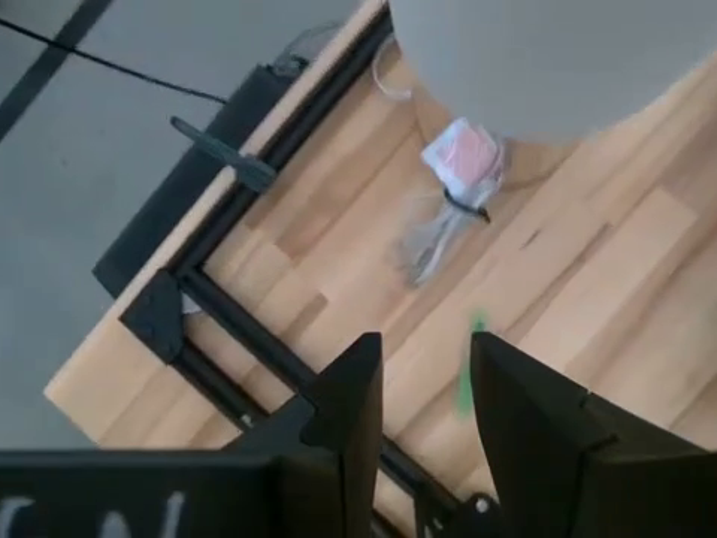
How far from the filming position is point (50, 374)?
1376mm

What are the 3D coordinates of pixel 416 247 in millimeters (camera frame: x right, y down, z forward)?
(47, -18, 393)

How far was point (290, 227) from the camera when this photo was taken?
1.414ft

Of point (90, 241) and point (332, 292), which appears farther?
point (90, 241)

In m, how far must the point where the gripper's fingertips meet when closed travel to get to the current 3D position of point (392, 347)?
0.311

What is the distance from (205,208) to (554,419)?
0.402m

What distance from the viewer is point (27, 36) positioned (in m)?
1.421

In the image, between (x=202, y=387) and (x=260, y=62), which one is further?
(x=260, y=62)

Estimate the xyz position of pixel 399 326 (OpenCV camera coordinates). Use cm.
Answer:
(3.6, 5.0, 41.5)

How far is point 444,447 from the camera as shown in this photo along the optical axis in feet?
1.332

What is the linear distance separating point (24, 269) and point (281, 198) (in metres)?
1.297

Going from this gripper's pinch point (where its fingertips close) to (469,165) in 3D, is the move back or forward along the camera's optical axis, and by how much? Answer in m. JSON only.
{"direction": "forward", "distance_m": 0.245}

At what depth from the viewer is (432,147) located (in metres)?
0.360

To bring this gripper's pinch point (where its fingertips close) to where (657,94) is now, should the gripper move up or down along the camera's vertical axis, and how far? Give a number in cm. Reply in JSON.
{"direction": "up", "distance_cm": 10.5}

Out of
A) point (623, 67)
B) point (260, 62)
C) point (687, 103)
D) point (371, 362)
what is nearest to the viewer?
point (371, 362)

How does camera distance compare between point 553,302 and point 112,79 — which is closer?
point 553,302

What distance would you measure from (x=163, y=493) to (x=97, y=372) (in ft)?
1.554

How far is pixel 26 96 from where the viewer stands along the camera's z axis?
4.632ft

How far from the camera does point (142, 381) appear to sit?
44.1 centimetres

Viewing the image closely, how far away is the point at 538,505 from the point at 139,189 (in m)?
1.442

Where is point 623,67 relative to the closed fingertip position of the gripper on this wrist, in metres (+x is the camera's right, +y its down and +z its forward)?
(0.092, -0.102, 0.083)

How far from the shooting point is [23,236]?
140.2 cm

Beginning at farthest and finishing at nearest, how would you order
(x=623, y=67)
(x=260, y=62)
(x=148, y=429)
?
(x=260, y=62), (x=148, y=429), (x=623, y=67)

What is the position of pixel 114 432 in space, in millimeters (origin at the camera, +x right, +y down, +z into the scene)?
(-220, 148, 447)

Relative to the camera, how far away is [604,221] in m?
0.392

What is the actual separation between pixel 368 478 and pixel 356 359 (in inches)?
0.81

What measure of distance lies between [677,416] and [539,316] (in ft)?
0.451
